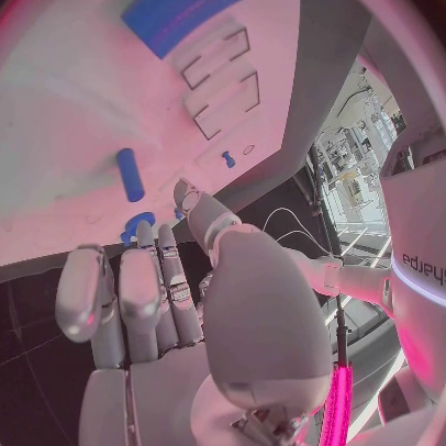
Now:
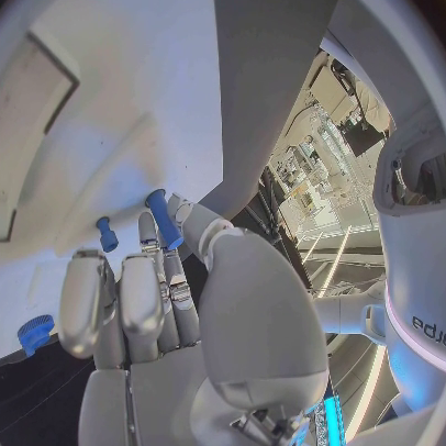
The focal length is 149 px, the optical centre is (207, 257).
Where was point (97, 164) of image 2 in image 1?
[235, 123]
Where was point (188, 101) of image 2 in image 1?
[274, 104]
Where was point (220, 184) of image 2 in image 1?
[277, 151]
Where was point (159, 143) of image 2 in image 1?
[258, 120]
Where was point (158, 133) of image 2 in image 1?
[259, 116]
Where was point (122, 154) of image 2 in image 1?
[244, 122]
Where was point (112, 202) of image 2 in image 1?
[230, 144]
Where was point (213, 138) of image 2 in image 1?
[281, 121]
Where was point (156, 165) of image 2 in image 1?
[253, 130]
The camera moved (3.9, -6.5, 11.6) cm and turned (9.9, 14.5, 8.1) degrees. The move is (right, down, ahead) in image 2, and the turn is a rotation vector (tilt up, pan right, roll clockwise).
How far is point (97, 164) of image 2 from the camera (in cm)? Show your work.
In image 1: (235, 123)
Lens distortion: too large to triangulate
Estimated depth ≈ 6.6 cm
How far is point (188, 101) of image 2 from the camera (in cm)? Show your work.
In image 1: (274, 104)
Lens distortion: too large to triangulate
Estimated depth ≈ 7.9 cm
